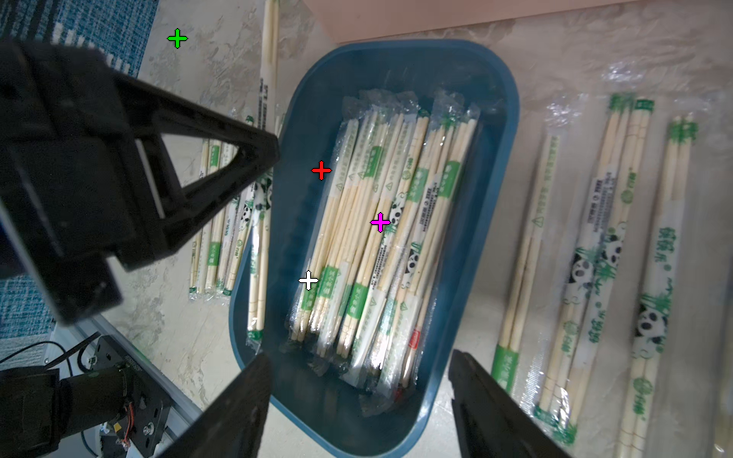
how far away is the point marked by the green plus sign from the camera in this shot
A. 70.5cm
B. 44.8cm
B. 44.8cm

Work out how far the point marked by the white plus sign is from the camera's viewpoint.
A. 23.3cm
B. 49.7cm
A. 23.3cm

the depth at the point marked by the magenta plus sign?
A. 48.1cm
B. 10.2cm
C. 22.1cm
C. 22.1cm

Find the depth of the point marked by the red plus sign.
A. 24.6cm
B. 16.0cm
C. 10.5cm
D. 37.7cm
A. 24.6cm

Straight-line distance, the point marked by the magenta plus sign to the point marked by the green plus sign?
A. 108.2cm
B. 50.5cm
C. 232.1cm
B. 50.5cm

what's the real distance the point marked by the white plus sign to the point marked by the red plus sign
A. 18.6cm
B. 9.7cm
B. 9.7cm

